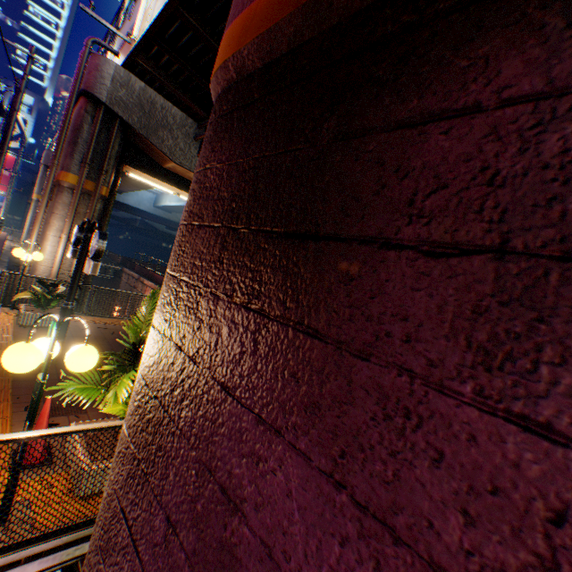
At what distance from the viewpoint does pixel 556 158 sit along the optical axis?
2.26ft

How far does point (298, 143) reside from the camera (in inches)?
54.2

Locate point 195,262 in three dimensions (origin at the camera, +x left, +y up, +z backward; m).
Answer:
(0.60, 0.16, -1.88)

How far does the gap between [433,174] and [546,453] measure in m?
0.76

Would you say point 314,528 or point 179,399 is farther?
point 179,399

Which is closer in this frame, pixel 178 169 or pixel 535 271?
pixel 535 271

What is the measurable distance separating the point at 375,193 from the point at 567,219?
0.52 m

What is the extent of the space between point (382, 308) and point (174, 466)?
57.6 inches

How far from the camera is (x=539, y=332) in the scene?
0.65m

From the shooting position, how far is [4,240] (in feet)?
64.2

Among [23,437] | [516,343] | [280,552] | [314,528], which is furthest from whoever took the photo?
[23,437]

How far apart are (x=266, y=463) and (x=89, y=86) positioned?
13.4 m

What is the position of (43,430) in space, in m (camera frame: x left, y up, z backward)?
(2.28, -1.36, -2.69)

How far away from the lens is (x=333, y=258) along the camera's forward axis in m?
1.10

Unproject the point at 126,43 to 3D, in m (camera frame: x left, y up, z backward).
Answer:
(5.87, 8.93, -10.52)

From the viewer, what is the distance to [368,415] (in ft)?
2.90

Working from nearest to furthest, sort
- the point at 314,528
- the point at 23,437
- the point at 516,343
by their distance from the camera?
1. the point at 516,343
2. the point at 314,528
3. the point at 23,437

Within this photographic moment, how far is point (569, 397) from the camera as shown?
597 millimetres

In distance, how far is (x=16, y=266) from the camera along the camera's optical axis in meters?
17.8

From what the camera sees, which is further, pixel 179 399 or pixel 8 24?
pixel 8 24

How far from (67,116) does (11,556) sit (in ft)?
41.5

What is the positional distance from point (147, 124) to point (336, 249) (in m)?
13.0

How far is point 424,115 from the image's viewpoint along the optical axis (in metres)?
0.95
